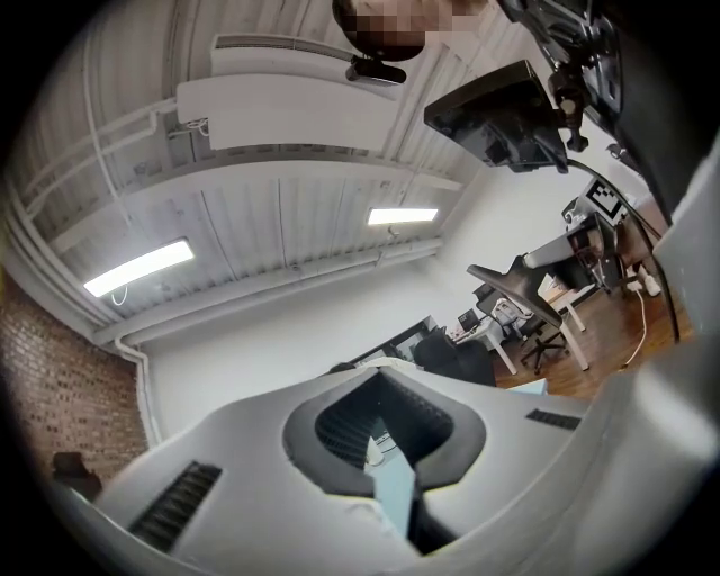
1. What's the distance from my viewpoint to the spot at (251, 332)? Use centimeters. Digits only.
189.4
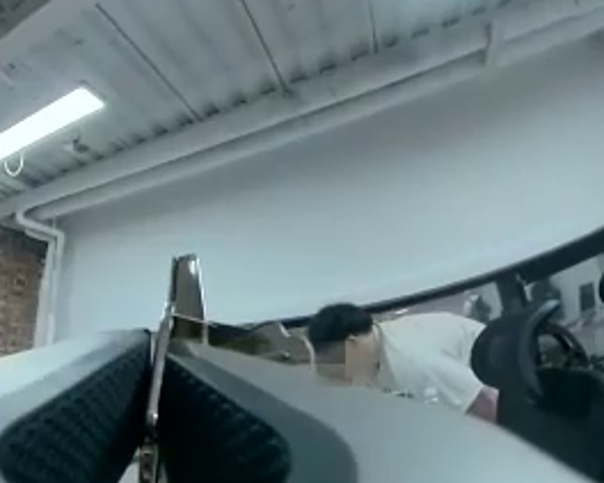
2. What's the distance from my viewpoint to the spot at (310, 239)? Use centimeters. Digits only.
240.7
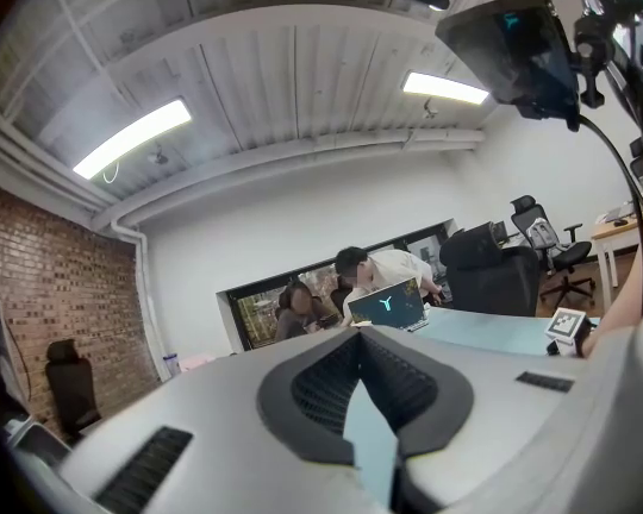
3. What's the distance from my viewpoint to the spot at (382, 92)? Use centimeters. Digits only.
143.2
